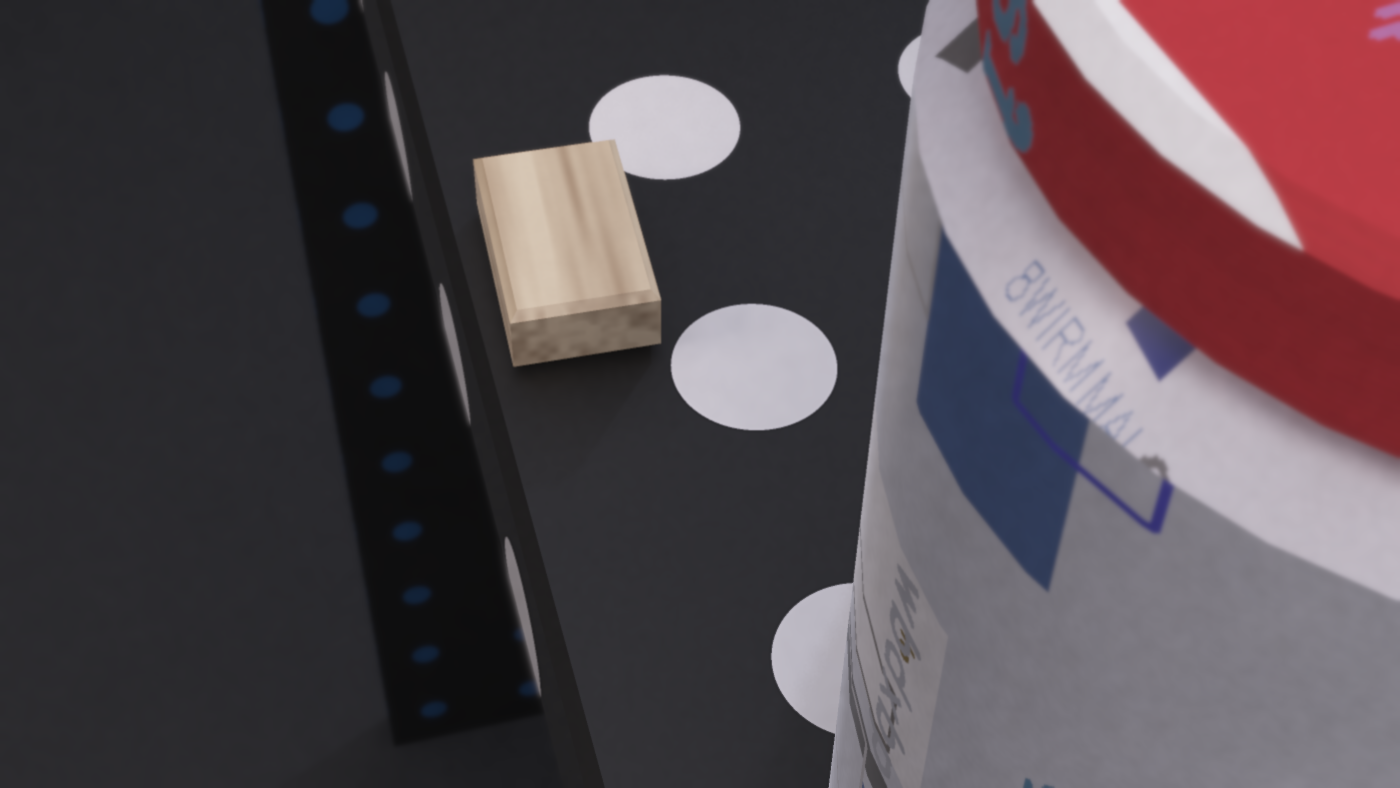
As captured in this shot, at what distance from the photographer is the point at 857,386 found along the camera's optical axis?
287 mm

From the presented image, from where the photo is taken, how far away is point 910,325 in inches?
5.93

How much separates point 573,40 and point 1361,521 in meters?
0.225

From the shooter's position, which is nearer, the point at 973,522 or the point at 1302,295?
the point at 1302,295

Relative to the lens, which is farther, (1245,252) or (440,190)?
(440,190)

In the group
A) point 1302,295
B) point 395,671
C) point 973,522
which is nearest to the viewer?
point 1302,295

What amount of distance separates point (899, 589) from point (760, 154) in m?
0.157

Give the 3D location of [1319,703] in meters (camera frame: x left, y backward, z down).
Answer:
(-0.037, -0.129, 0.018)

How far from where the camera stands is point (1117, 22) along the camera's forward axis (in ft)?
0.394

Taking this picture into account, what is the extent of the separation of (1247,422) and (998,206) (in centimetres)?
2.2

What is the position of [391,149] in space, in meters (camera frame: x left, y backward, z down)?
(0.121, -0.856, -0.096)

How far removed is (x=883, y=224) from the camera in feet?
1.003

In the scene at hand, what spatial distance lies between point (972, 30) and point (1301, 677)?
1.86 inches

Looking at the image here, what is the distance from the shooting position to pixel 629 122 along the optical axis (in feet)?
1.045

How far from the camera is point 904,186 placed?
152 mm

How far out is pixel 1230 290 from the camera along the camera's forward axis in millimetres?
117

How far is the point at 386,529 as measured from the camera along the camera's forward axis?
1038 mm

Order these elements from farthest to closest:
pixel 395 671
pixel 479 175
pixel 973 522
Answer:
pixel 395 671 > pixel 479 175 > pixel 973 522

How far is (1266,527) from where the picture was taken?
0.122 meters

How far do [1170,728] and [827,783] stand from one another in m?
0.112

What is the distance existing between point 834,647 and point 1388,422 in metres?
0.149

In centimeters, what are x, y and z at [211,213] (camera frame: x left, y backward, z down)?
(32.4, -144.3, -12.0)
